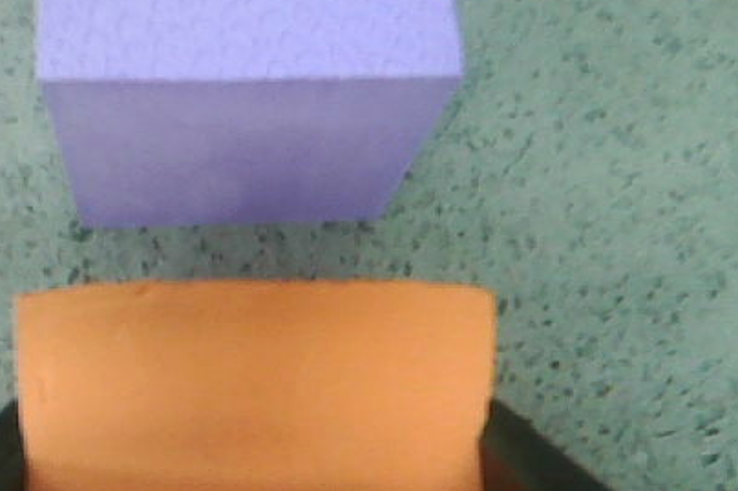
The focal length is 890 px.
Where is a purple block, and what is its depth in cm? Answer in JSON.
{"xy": [249, 52], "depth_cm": 12.6}
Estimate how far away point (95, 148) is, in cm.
14.3
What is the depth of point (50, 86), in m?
0.12
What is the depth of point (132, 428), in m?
0.10
